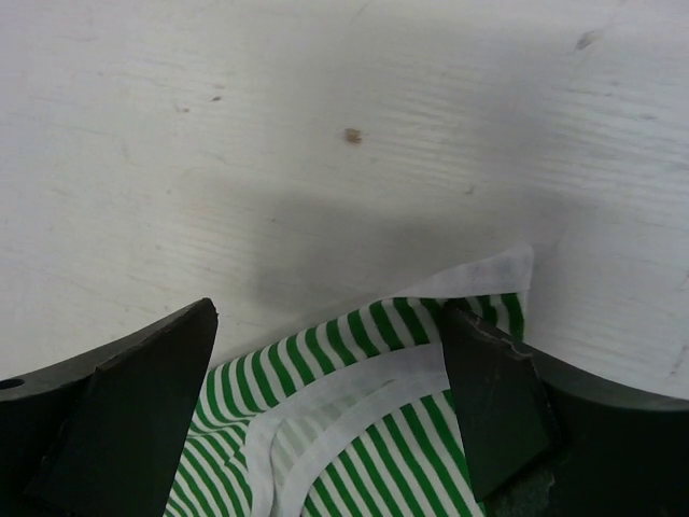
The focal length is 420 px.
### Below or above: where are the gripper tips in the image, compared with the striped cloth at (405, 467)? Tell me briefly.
In the image, the gripper tips are above the striped cloth at (405, 467).

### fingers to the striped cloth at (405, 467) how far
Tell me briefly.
Measured from the fingertips, the striped cloth at (405, 467) is 0.079 metres away.

